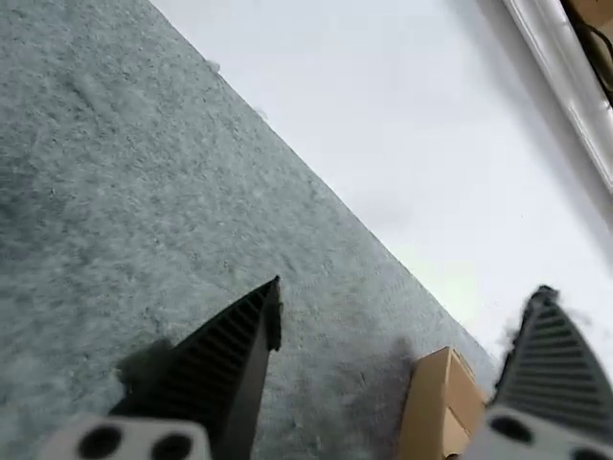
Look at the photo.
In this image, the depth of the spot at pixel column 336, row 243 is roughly 42.4 centimeters.
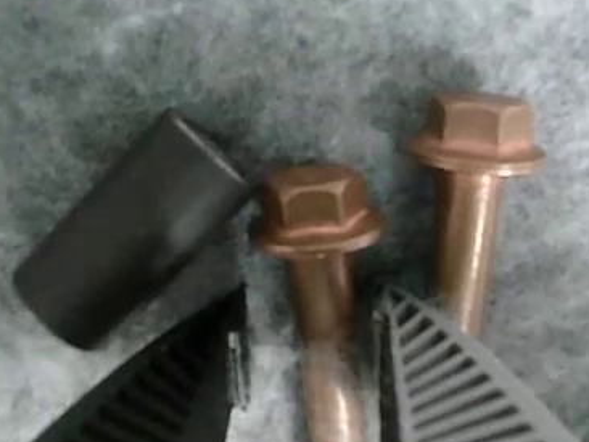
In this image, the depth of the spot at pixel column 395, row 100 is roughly 11.0 centimeters.
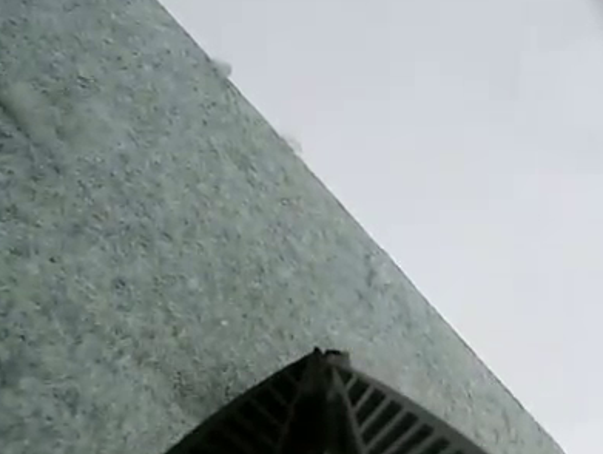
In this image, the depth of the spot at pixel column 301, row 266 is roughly 37.6 centimeters.
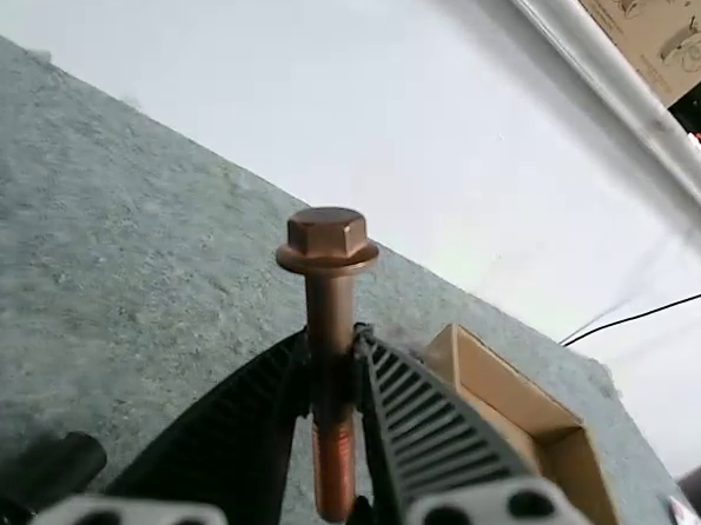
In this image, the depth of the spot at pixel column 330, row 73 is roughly 41.3 centimeters.
